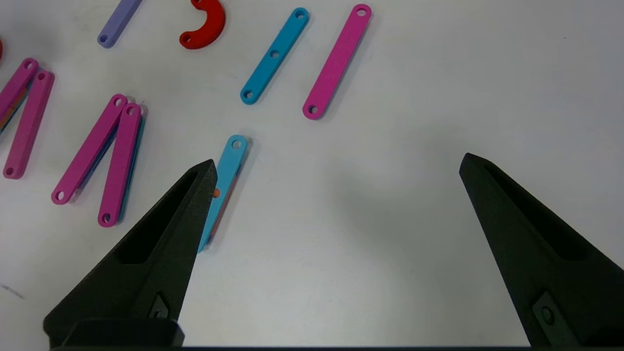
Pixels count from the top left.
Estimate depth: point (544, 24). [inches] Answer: Somewhere near 12 inches.
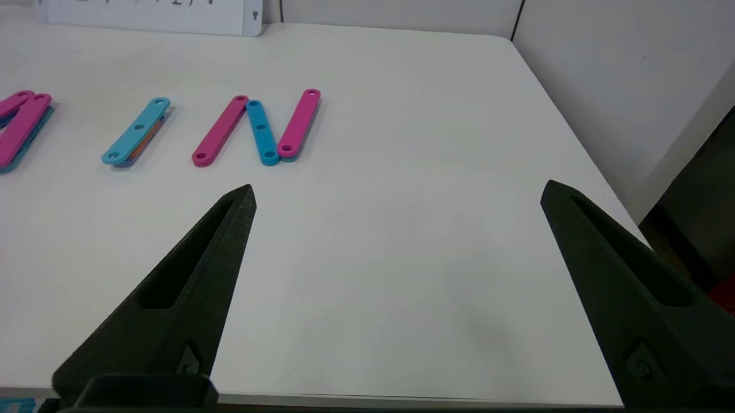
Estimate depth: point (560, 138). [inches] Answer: Somewhere near 16 inches.
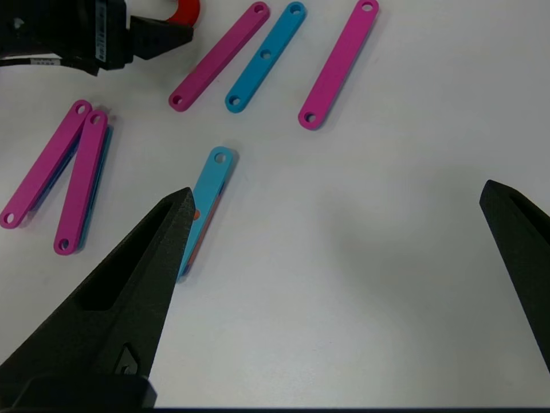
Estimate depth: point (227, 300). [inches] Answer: Somewhere near 11 inches.
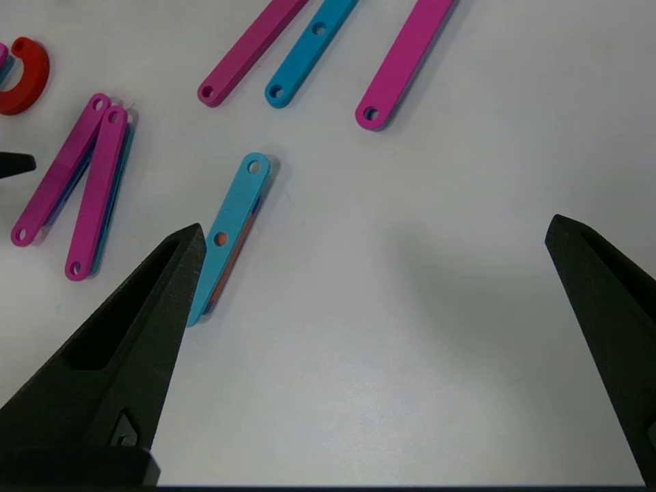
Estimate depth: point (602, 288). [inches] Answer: Somewhere near 4 inches.
